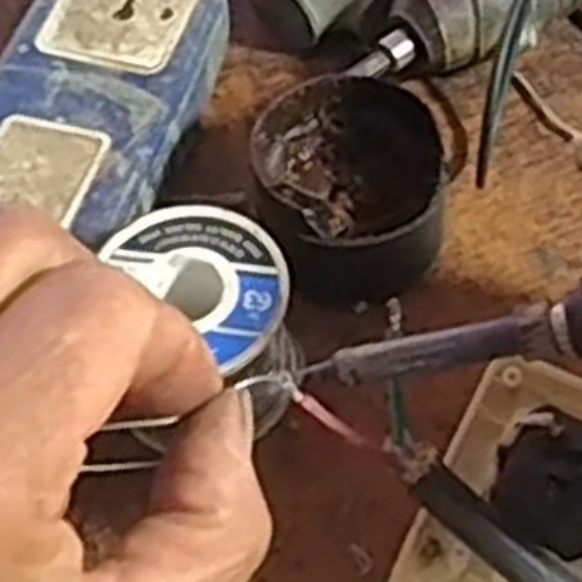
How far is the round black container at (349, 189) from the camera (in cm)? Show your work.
Edges: (344, 72), (344, 305)
Actual span: about 7.2 cm
Span in the image = 305 - 72 = 233 px
Focal length: about 1140 px
Distance from the camera = focal length * actual span / span in the image = 1140 * 7.2 / 233 = 35.2 cm
